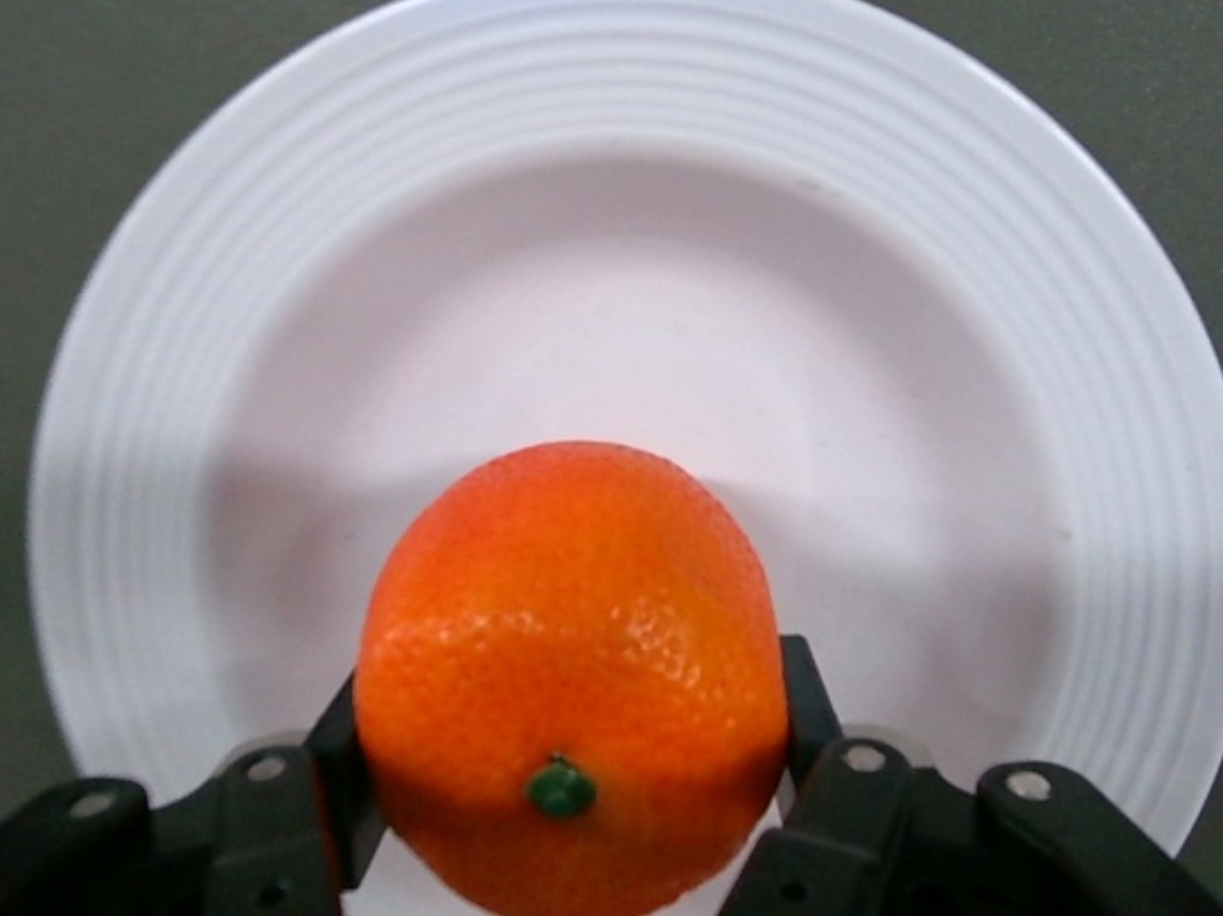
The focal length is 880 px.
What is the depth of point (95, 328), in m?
0.161
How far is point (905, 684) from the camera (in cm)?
17.8
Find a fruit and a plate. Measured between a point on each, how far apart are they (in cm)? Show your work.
Fruit: pixel (574, 696), depth ≈ 10.8 cm
Plate: pixel (702, 215), depth ≈ 16.7 cm
Offset across the image ≈ 7.4 cm
Depth offset = 16.7 − 10.8 = 5.9 cm
Distance = √(offset across the image² + depth offset²) = √(7.4² + 5.9²) = 9.5 cm
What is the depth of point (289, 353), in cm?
17.0
